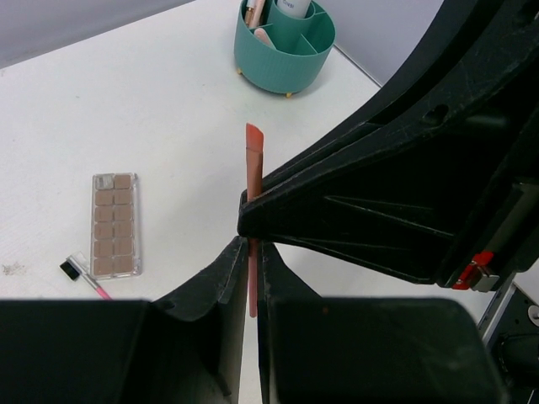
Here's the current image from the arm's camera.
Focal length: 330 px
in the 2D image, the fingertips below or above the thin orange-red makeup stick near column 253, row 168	Below
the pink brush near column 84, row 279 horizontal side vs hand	Left
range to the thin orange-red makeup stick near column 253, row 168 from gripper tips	1.6 in
